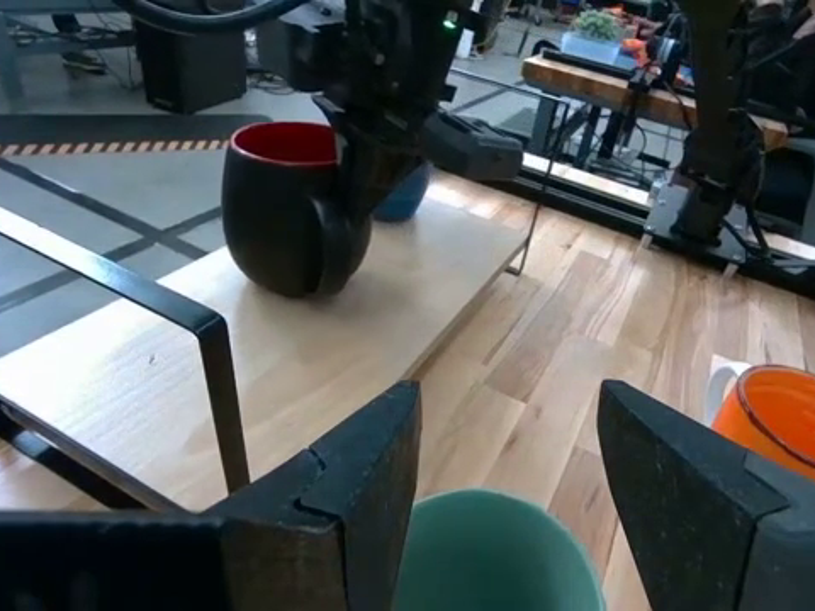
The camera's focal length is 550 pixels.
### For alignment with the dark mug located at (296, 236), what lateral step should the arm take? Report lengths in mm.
Left: 122 mm

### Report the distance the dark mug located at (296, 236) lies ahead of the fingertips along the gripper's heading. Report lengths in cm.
25.5 cm

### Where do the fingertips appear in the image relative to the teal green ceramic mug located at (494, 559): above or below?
Above

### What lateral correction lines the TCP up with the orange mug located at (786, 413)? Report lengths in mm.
Right: 188 mm

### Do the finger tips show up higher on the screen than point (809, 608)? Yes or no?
Yes

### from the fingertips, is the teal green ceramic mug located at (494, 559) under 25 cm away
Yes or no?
Yes

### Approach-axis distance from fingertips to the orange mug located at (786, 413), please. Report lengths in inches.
8.0 in

